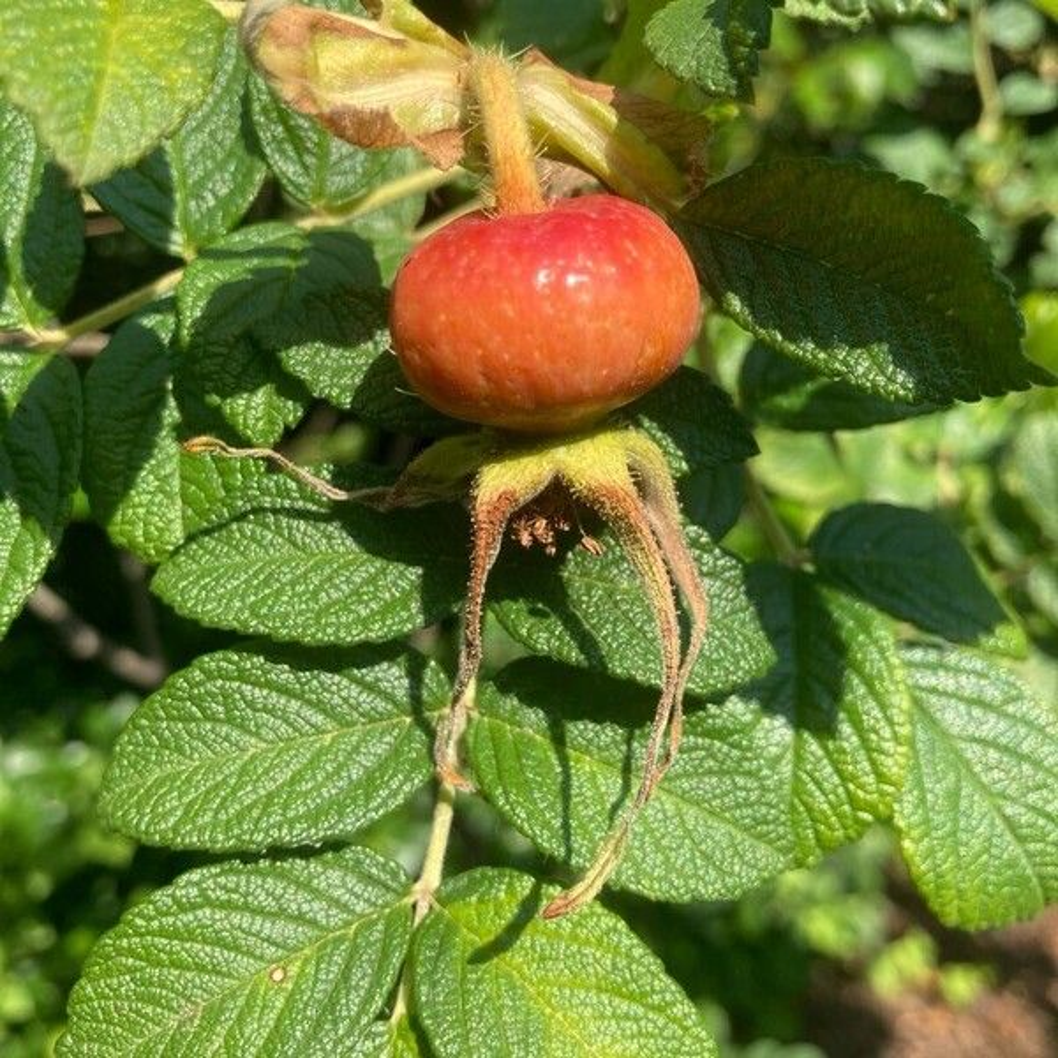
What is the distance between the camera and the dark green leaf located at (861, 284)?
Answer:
18.4 centimetres
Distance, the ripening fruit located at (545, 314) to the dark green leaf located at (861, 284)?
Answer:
3.1 centimetres
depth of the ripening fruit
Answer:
16.8 centimetres
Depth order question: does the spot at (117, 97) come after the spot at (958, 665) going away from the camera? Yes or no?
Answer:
no
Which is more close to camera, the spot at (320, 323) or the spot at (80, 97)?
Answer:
the spot at (80, 97)
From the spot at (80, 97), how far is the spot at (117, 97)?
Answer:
0.3 centimetres
